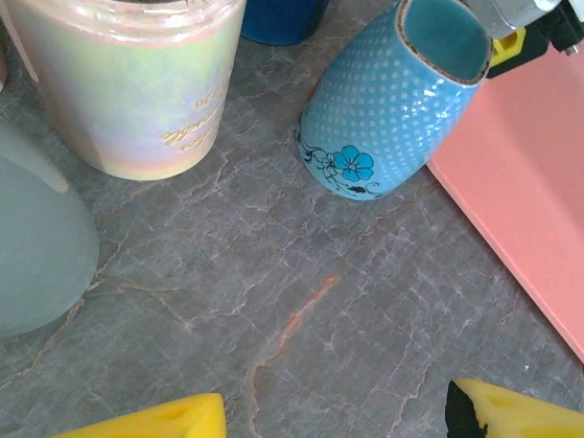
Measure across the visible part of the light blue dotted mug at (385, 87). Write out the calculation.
Physical size ≈ 6.7 cm
Edge pixels: (343, 50), (442, 139)
Size in the image = √((442 − 343)² + (139 − 50)²) = 133 px
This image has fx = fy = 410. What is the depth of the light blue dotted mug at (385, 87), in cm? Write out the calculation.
Distance from the camera = focal length × physical size / size in the image = 410 × 6.7 / 133 = 20.7 cm
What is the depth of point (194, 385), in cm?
20.6
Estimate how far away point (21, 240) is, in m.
0.13
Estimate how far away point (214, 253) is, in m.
0.23
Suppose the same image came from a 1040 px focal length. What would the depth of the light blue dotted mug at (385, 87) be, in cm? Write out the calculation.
Distance from the camera = focal length × physical size / size in the image = 1040 × 6.7 / 133 = 52.4 cm
